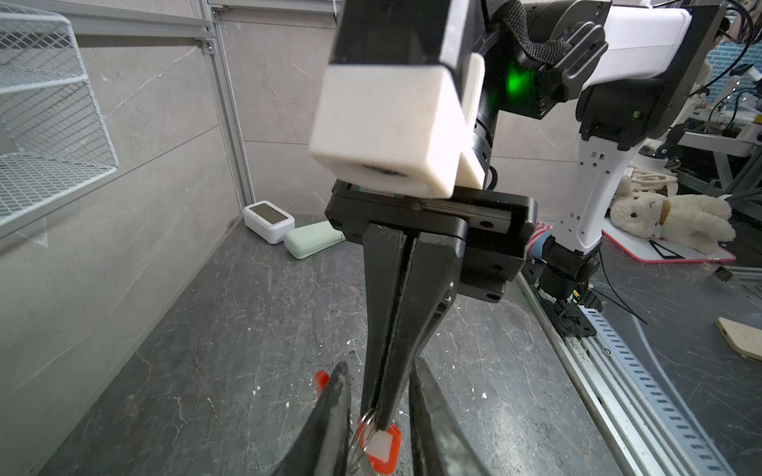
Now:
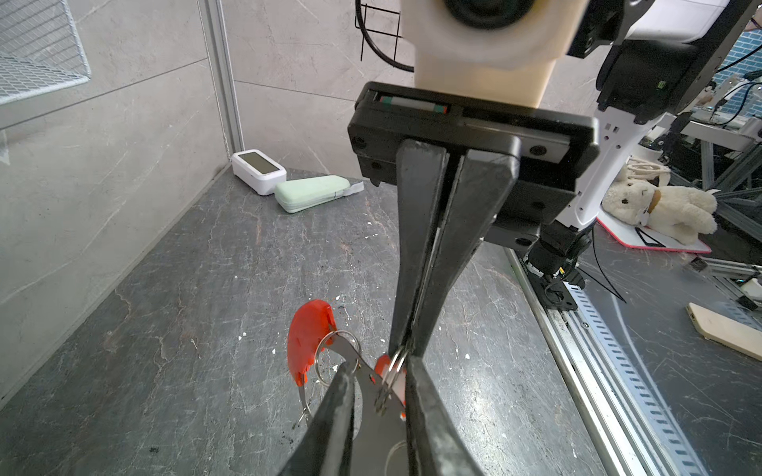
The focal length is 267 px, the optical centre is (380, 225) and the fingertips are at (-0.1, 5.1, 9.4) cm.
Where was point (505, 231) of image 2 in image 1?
[474, 288]
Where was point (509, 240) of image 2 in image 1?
[480, 295]
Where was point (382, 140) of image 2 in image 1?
[354, 221]
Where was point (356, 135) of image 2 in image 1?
[332, 217]
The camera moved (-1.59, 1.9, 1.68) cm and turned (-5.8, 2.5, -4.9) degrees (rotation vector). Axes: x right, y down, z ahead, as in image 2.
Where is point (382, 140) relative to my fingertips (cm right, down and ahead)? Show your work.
Match in image 1: (354, 221)
Lens distortion: small, but non-square pixels can throw off triangulation
Depth by eye ≈ 11.5 cm
Right of the camera ≈ 0.1 cm
Down from the camera ≈ -3.4 cm
From the fingertips = (right, down, depth) − fingertips = (0.1, -3.4, 11.5) − (-0.1, 5.1, 9.4) = (0.2, -8.5, 2.1) cm
Between the fingers? no
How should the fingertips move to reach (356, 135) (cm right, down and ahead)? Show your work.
Match in image 1: (332, 217)
Lens distortion: small, but non-square pixels can throw off triangulation
Depth by eye ≈ 11.8 cm
Right of the camera ≈ -1.1 cm
Down from the camera ≈ -3.7 cm
From the fingertips = (right, down, depth) − fingertips = (-1.1, -3.7, 11.8) − (-0.1, 5.1, 9.4) = (-1.0, -8.8, 2.4) cm
Between the fingers? no
